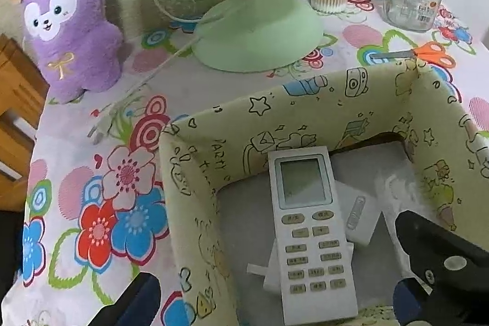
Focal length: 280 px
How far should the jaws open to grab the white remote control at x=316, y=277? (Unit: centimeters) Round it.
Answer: Looks like 4 cm.
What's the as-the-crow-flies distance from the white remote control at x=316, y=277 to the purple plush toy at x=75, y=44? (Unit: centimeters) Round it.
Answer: Approximately 37 cm.
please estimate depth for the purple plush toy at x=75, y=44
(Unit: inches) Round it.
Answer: About 10 in.
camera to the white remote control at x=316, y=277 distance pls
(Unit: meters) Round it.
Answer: Roughly 0.16 m.
